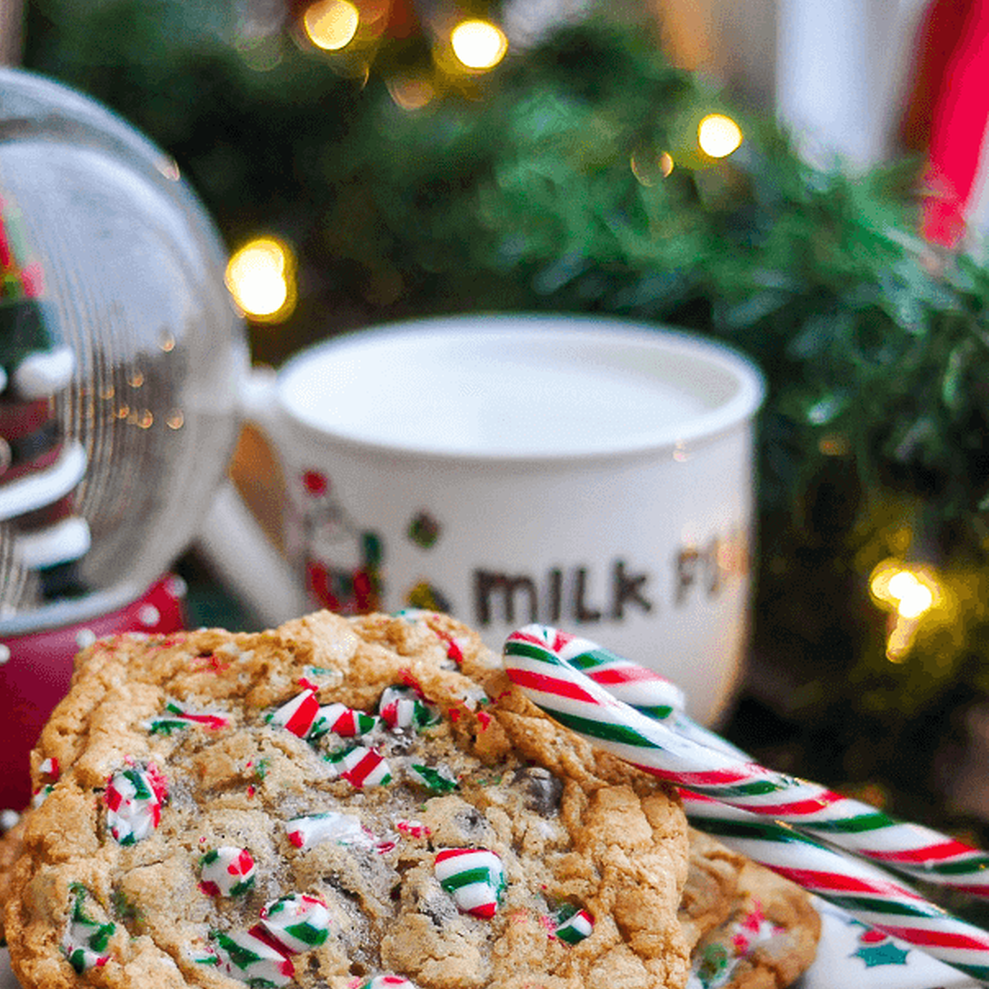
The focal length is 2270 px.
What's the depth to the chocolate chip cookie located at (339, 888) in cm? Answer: Around 32.3 centimetres.
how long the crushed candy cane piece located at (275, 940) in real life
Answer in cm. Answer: Around 1.7 centimetres.
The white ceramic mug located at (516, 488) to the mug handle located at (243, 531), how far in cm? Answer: Around 9.3 centimetres.
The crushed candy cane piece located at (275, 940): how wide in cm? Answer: Around 1.0 centimetres.
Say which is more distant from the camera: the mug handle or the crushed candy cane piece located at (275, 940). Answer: The mug handle.
